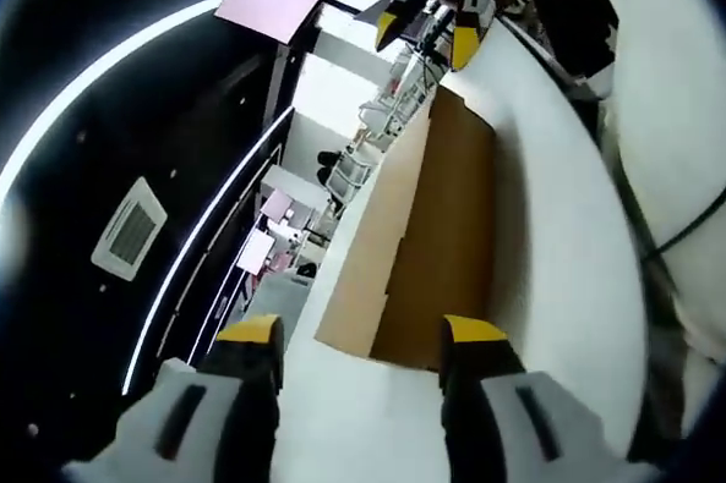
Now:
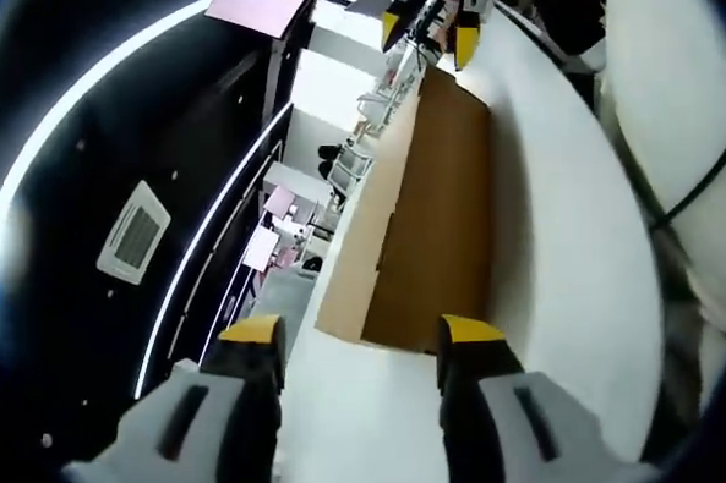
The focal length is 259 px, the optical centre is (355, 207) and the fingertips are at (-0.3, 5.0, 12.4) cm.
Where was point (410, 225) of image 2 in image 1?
[418, 237]
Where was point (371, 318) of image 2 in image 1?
[379, 335]
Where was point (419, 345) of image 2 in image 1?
[421, 362]
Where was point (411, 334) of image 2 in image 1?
[414, 350]
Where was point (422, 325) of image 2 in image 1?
[425, 340]
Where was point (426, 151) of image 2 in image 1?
[436, 170]
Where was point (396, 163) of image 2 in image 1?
[407, 179]
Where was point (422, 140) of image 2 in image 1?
[433, 159]
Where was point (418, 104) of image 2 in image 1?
[429, 125]
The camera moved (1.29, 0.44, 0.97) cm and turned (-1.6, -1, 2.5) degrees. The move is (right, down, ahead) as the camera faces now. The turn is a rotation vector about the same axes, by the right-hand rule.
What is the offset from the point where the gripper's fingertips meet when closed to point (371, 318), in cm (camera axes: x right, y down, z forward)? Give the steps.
In image 1: (379, 335)
Lens distortion: too large to triangulate
Estimated depth ≈ 13.0 cm
Right of the camera ≈ 0.8 cm
Down from the camera ≈ 6.0 cm
From the fingertips = (right, down, depth) - fingertips = (0.8, 6.0, 13.0) - (-0.3, 5.0, 12.4) = (1.1, 1.0, 0.6) cm
Between the fingers? maybe
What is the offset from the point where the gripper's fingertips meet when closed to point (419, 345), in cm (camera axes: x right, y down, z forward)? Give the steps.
In image 1: (421, 362)
Lens distortion: too large to triangulate
Estimated depth ≈ 13.2 cm
Right of the camera ≈ 3.7 cm
Down from the camera ≈ 8.0 cm
From the fingertips = (right, down, depth) - fingertips = (3.7, 8.0, 13.2) - (-0.3, 5.0, 12.4) = (4.0, 3.0, 0.8) cm
Between the fingers? no
